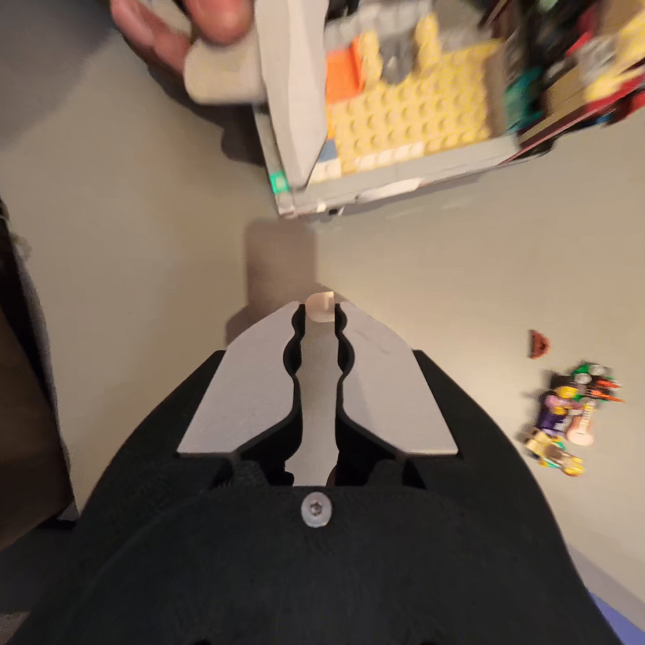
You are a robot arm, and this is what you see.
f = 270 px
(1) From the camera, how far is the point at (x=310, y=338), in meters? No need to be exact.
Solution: 0.20
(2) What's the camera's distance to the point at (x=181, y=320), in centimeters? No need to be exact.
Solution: 19
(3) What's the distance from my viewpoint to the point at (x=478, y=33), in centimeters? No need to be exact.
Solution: 12
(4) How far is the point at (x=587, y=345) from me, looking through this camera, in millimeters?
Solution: 200
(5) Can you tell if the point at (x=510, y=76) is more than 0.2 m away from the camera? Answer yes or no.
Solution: No.
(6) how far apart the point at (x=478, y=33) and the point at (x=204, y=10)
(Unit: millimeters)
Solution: 113
